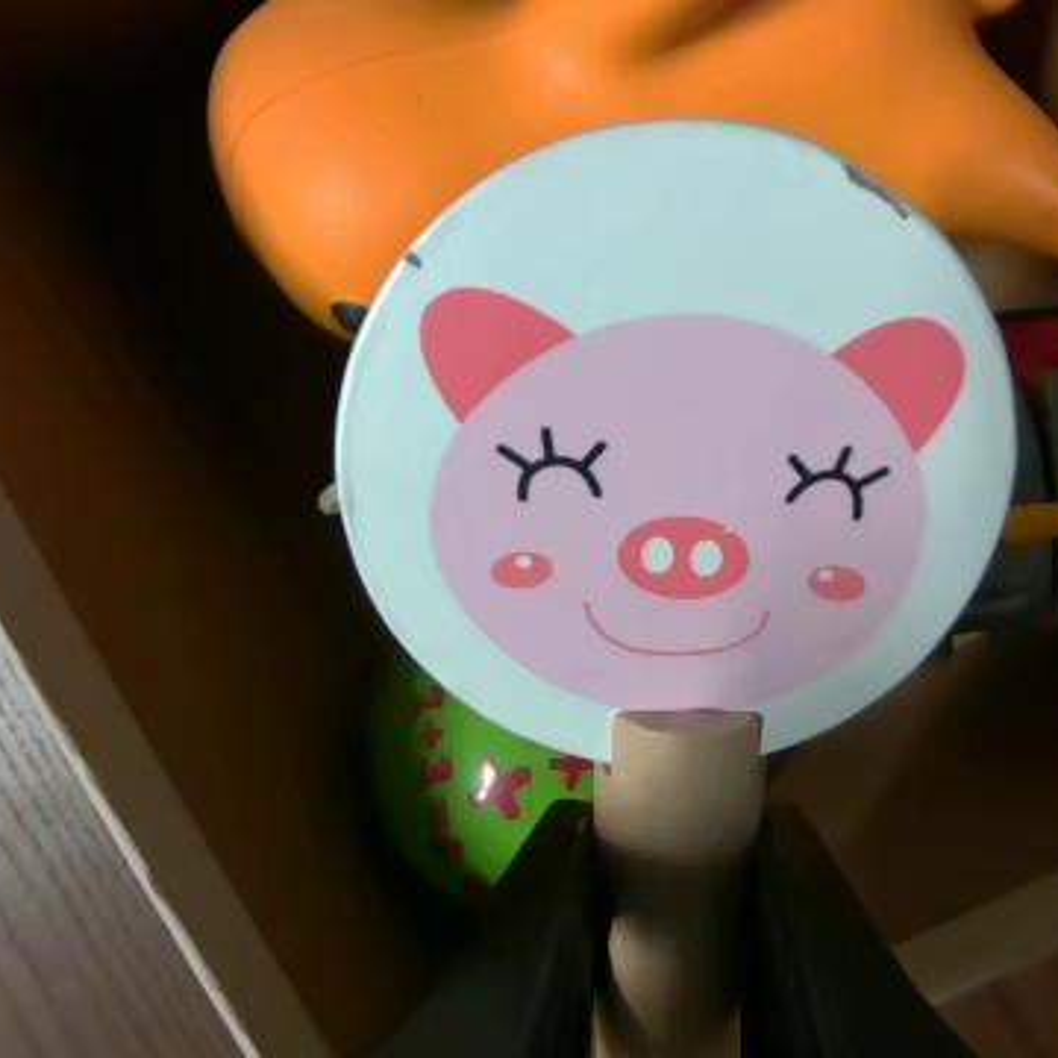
Prompt: Which direction would be a mistaken instruction for sliding from the round pig-face paddle over to the orange toy in this image, left or right?
Response: Right.

Prompt: If the round pig-face paddle and the green ball got mixed up and traded places, where would the green ball sit relative to the round pig-face paddle afterward, right or left?
Response: Right.

Prompt: Reading the photo row by row from the top, which of the round pig-face paddle or the green ball would you reach first?
Response: The round pig-face paddle.

